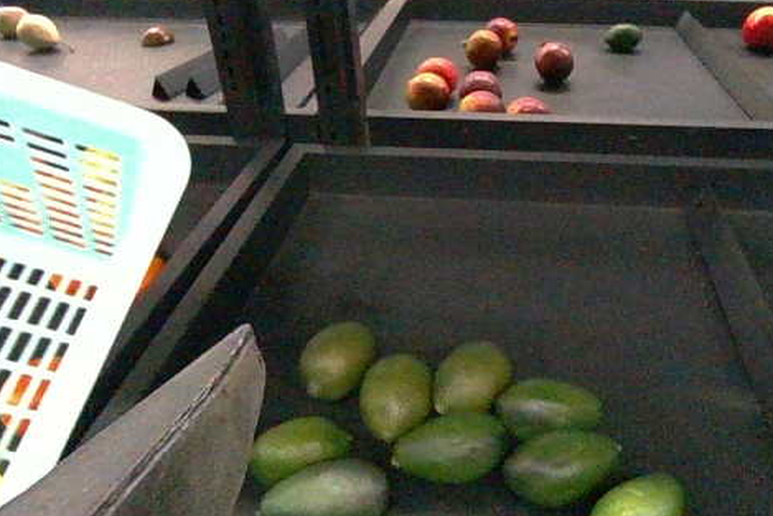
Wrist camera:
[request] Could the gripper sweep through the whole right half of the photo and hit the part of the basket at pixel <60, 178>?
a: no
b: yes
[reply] a
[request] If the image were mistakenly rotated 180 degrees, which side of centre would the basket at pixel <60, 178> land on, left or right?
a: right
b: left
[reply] a
